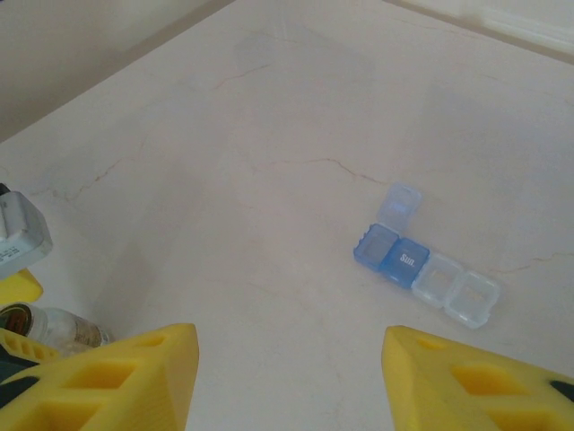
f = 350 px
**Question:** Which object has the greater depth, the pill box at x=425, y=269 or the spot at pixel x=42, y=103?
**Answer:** spot at pixel x=42, y=103

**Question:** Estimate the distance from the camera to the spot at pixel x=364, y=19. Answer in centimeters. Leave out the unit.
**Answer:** 53.8

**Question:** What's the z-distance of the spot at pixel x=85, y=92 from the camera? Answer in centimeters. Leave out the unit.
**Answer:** 56.3

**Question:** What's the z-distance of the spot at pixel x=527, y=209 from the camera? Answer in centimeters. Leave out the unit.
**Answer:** 32.8

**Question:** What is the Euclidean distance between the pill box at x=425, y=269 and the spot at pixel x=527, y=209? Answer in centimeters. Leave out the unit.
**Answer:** 12.7

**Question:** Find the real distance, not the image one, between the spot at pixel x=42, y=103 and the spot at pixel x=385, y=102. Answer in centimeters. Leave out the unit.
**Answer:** 56.7

